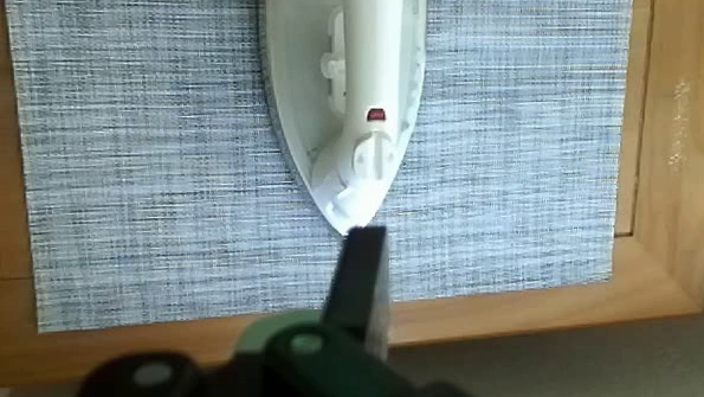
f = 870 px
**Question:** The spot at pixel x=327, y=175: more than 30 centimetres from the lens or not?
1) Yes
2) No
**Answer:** 1

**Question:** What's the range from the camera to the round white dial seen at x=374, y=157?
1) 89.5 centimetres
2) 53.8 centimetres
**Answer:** 2

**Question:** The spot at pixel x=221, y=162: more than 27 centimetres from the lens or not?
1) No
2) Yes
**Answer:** 2

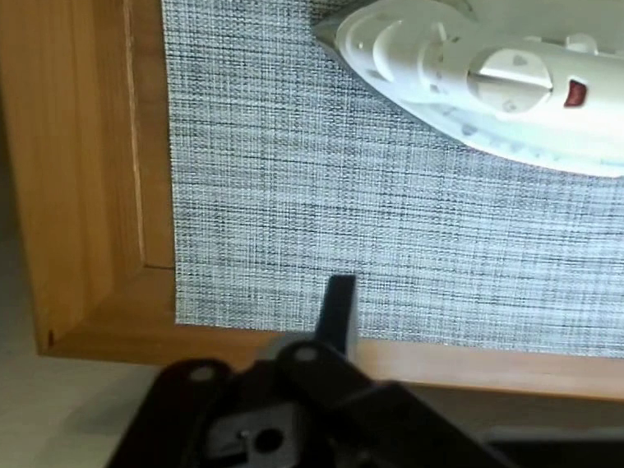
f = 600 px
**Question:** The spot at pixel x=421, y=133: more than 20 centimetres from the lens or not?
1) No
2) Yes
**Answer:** 2

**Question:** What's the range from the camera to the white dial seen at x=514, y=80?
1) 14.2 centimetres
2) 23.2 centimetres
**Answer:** 2

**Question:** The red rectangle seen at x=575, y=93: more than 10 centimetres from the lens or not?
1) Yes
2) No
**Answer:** 1

